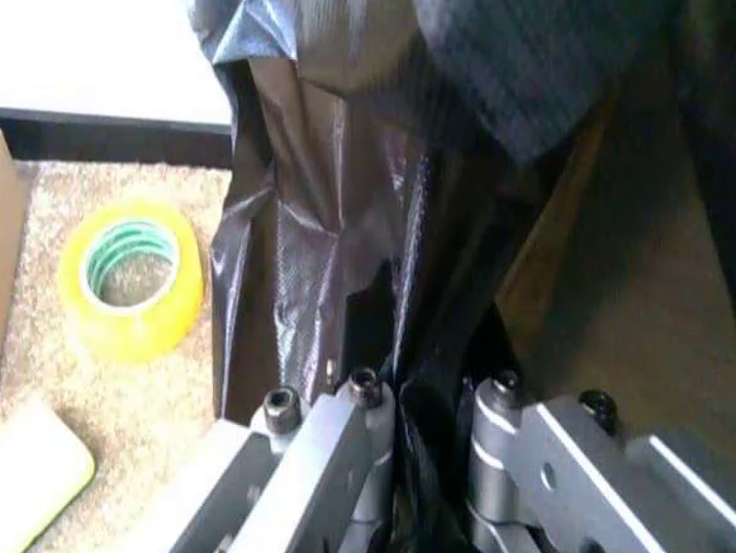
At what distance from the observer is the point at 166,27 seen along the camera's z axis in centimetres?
39.4

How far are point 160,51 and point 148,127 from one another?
7.7 centimetres

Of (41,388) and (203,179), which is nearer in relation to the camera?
(41,388)

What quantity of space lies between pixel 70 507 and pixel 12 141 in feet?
1.030

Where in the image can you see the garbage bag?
(316, 232)

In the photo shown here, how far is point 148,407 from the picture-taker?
1.247 ft

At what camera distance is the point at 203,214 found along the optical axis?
0.479 metres

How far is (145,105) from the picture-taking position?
44.6 cm

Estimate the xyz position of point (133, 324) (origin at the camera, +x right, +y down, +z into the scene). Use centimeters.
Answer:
(-21.6, 3.3, 37.9)

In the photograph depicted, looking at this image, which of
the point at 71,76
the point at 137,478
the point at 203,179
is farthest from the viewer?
the point at 203,179

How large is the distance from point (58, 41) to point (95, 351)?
0.223 meters

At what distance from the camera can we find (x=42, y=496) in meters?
0.317

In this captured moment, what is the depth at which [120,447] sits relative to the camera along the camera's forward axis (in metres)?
0.362

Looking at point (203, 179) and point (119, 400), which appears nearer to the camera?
point (119, 400)

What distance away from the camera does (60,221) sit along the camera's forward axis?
0.446 meters

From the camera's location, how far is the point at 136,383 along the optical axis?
1.272 ft

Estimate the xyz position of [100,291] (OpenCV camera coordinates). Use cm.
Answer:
(-26.8, 1.1, 41.3)

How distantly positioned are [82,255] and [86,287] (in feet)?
0.095
